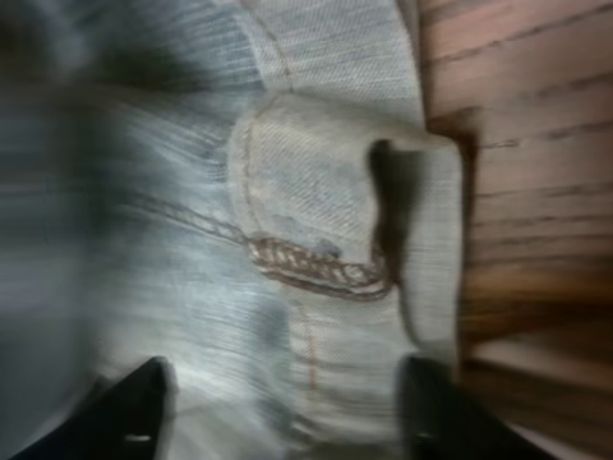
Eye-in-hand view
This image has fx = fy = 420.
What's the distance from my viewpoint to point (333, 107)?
About 8 cm from the camera.
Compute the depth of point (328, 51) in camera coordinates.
About 9 cm.
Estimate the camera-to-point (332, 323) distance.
Roughly 9 cm.
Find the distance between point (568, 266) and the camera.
Its depth is about 8 cm.
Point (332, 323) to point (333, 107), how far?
My estimate is 5 cm.
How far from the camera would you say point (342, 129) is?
The camera is 8 cm from point (342, 129).
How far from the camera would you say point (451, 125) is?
I'd say 8 cm.
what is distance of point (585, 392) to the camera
The depth is 8 cm.
